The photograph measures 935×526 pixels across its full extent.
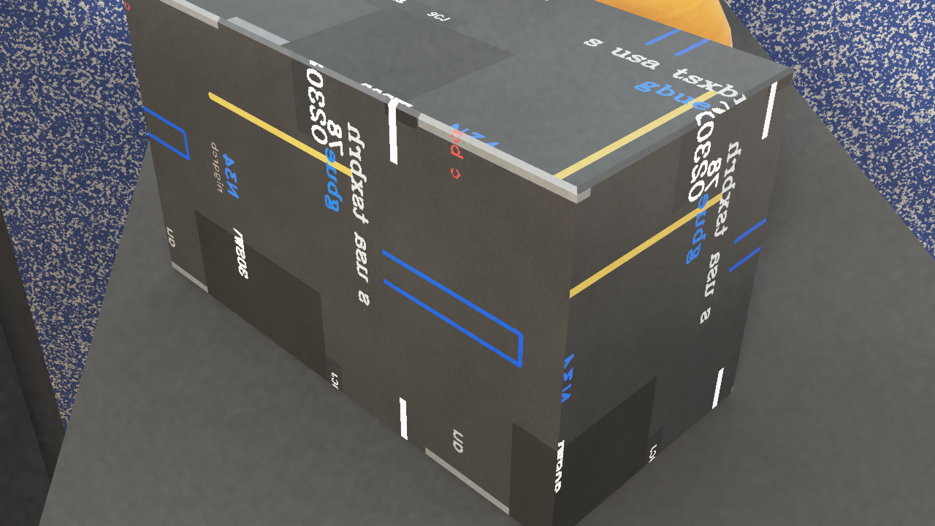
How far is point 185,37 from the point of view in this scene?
0.23 metres

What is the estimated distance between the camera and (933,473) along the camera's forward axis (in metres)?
0.22

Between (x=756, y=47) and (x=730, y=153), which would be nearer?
(x=730, y=153)

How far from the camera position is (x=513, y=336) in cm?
18.7

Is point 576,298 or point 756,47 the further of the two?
point 756,47

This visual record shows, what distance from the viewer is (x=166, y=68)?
23.8 cm

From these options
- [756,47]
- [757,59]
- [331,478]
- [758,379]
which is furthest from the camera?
[756,47]

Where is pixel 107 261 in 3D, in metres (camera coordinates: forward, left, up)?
(0.875, 0.294, 0.001)

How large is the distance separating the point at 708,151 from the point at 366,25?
7.2cm

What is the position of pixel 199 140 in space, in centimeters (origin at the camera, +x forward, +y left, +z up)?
(24.1, 6.0, 2.7)

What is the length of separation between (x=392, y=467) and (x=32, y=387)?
0.17 metres

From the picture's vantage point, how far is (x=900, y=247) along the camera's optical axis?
11.51 inches

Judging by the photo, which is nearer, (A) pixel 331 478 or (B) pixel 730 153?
(B) pixel 730 153

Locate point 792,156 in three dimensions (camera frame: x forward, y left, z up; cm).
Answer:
(33.3, -10.1, 3.3)

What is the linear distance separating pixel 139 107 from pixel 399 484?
0.64 meters

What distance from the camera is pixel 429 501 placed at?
21.6 cm

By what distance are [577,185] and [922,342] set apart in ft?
0.45

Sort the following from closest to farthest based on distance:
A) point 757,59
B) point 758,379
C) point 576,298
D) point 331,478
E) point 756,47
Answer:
1. point 576,298
2. point 757,59
3. point 331,478
4. point 758,379
5. point 756,47

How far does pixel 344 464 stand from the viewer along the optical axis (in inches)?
8.83

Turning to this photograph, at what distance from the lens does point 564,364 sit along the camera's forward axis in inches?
7.09

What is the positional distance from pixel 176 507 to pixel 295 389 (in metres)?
0.04

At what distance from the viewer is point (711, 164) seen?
7.43 inches

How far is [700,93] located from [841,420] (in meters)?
0.09
